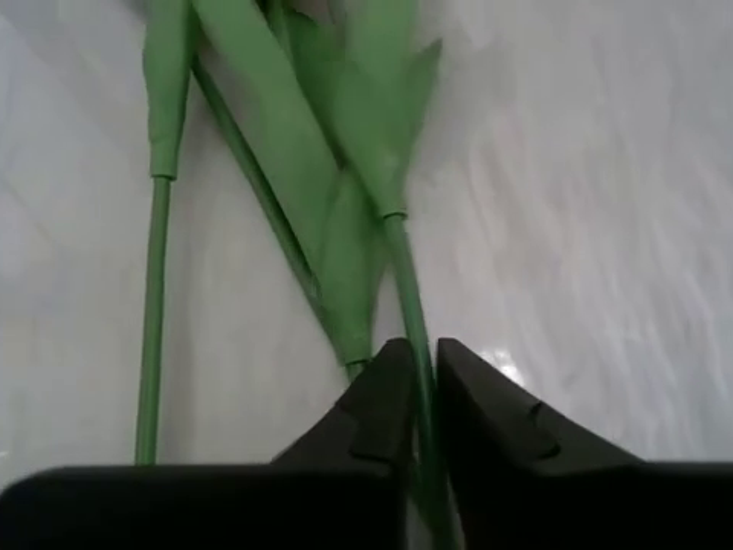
I want to know how far the spot at pixel <151, 92> is from the spot at pixel <292, 320>. In centimeters, please. Answer in JSON.
=> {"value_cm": 7.2}
What is the depth value of the spot at pixel <292, 320> (centimeters)? Answer in JSON.
=> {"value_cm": 12.2}
Which is more close to camera, the spot at pixel <674, 239> or the spot at pixel <651, 80>? Answer in JSON.
=> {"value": "spot at pixel <674, 239>"}
What's the camera depth reading for the spot at pixel <550, 223> (centimeters)? Answer in JSON.
=> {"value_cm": 13.0}
